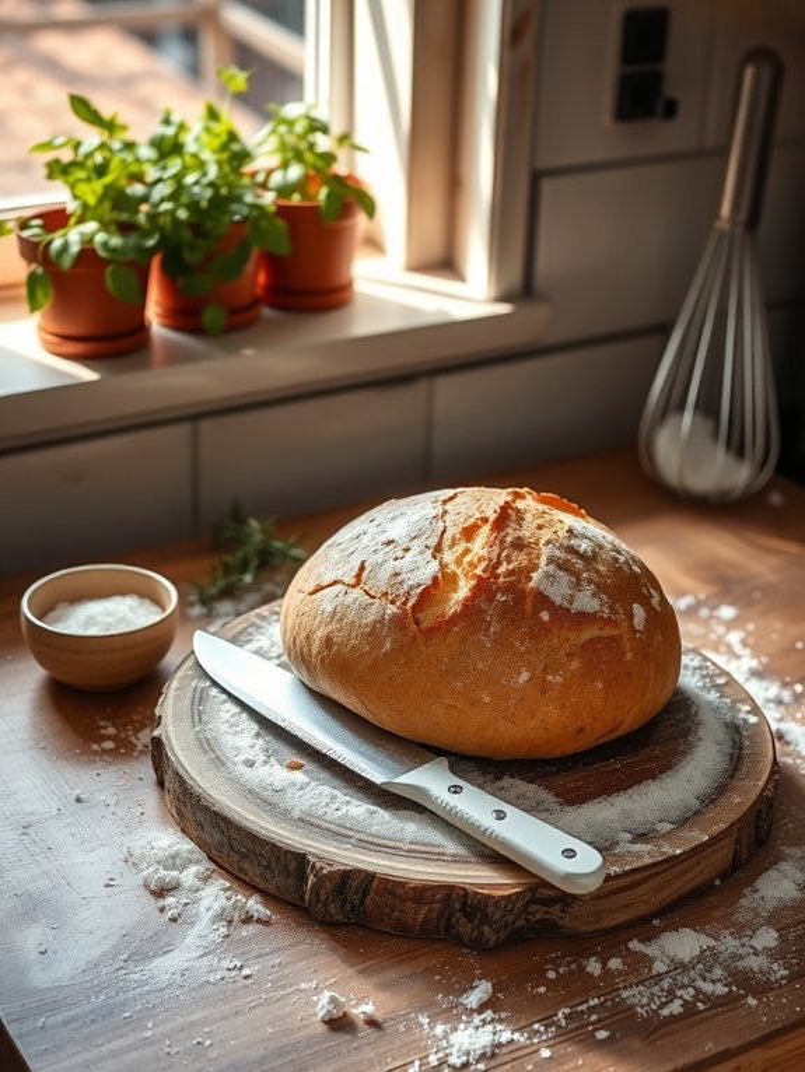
camera to the metal whisk at pixel column 723, row 330 distance pls
roughly 1.65 m
What distance separates the sprig of thyme at pixel column 244, row 556 from the camera?
roughly 1.42 m
What is the depth value of the golden brown crust at pixel column 483, row 624?
roughly 1.16 m
I want to know how far the small wooden bowl at pixel column 98, row 647 is from the camera.
roughly 1.26 m
